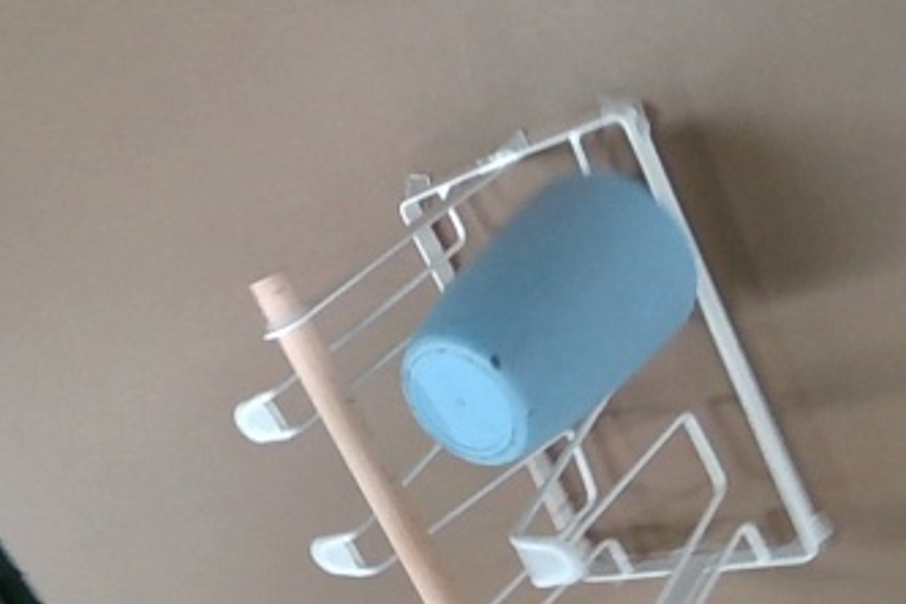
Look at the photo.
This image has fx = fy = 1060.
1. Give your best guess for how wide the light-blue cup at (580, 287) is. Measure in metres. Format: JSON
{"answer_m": 0.07}
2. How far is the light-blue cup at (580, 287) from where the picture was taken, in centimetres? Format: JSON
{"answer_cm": 36}
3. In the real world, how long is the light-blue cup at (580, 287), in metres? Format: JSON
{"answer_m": 0.12}
